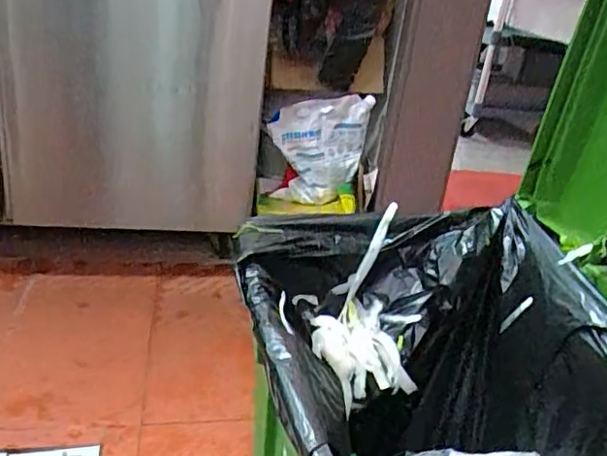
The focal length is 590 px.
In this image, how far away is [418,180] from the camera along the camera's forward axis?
5.354ft

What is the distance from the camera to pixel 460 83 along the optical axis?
146.3 cm

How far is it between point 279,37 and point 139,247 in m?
0.676

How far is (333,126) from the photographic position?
1.593 meters

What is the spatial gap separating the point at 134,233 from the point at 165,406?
1.966ft

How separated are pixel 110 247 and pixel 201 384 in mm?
605

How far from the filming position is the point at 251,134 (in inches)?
68.30

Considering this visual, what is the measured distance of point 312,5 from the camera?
1409 mm

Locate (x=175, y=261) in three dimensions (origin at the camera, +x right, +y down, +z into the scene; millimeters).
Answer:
(-363, 94, 1676)

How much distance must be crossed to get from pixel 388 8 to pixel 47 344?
1.071 m

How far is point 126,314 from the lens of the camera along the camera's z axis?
4.537 ft

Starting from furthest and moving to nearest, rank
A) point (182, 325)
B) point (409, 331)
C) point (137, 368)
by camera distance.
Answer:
point (182, 325) → point (137, 368) → point (409, 331)

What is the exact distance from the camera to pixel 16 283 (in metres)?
1.517

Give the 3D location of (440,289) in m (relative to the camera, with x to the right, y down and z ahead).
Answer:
(0.147, 0.066, 0.637)

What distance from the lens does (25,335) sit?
4.251ft

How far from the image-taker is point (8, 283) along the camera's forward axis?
1.535 meters

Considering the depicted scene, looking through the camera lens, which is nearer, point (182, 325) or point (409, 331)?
point (409, 331)

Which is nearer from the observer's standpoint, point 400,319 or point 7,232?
point 400,319

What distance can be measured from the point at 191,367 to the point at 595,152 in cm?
90.1

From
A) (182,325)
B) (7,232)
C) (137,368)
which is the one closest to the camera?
(137,368)

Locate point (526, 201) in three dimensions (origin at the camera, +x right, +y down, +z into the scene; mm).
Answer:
(257, -31, 685)

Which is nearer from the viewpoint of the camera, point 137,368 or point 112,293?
point 137,368

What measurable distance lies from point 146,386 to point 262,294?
2.593 feet
